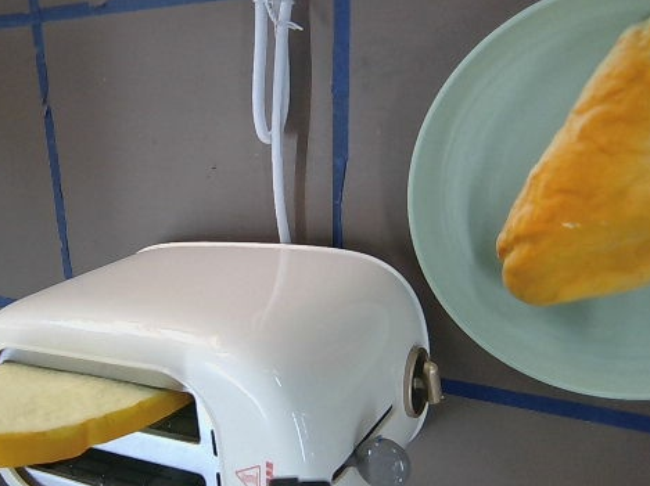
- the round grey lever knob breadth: 25 mm
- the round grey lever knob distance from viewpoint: 275 mm
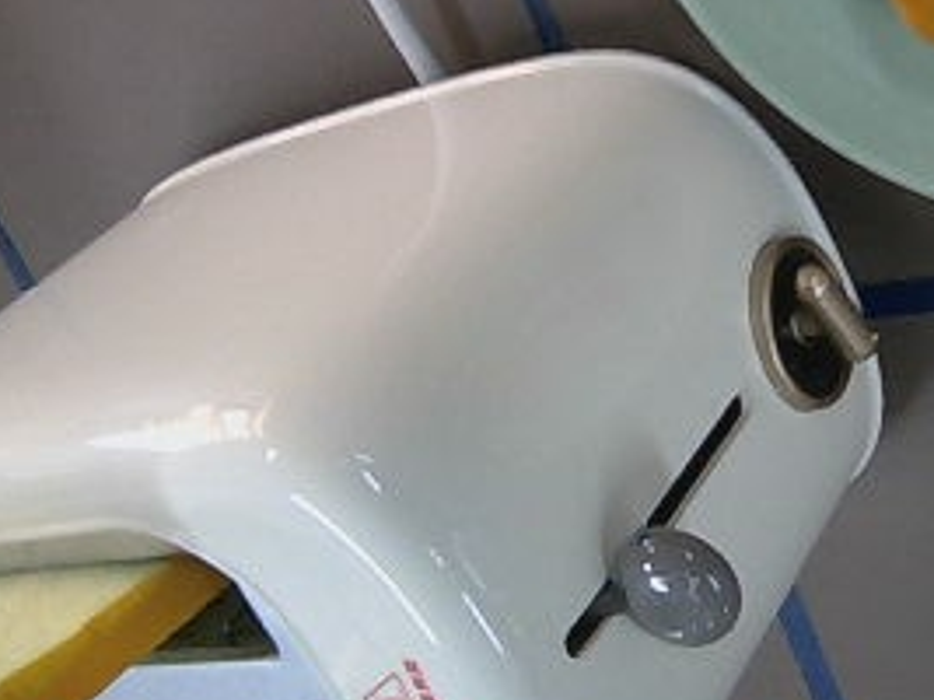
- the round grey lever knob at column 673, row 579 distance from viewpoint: 286 mm
